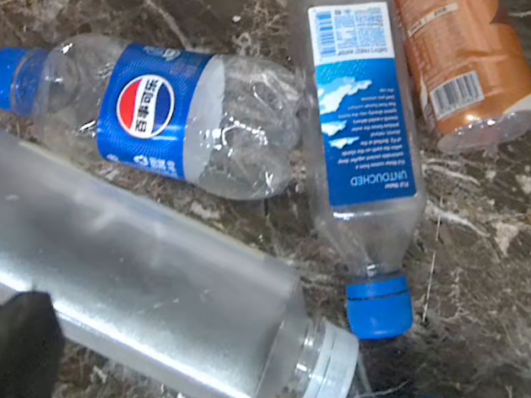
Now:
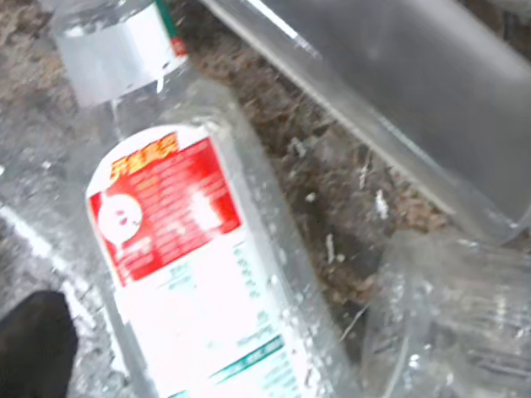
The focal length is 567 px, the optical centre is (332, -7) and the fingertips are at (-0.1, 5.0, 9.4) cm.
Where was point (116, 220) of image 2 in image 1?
out of view
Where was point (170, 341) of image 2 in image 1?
out of view
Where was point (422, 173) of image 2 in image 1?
[175, 379]
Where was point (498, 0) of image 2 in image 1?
[229, 196]
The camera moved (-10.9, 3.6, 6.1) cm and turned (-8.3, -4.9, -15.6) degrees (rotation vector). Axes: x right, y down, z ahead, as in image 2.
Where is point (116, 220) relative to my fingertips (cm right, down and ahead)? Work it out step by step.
Match in image 1: out of view, so can't triangulate
Estimated depth ~ 17.5 cm
Right of the camera ~ -6.7 cm
Down from the camera ~ 6.6 cm
Offset = (right, down, depth) - fingertips = (-6.7, 6.6, 17.5) - (-0.1, 5.0, 9.4) = (-6.6, 1.6, 8.1) cm
Would closing now pinch that exact spot? no
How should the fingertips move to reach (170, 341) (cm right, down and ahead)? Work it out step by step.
Match in image 1: out of view, so can't triangulate
Estimated depth ~ 17.1 cm
Right of the camera ~ -4.9 cm
Down from the camera ~ 9.9 cm
Offset = (right, down, depth) - fingertips = (-4.9, 9.9, 17.1) - (-0.1, 5.0, 9.4) = (-4.8, 4.9, 7.7) cm
Would closing now pinch that exact spot? no
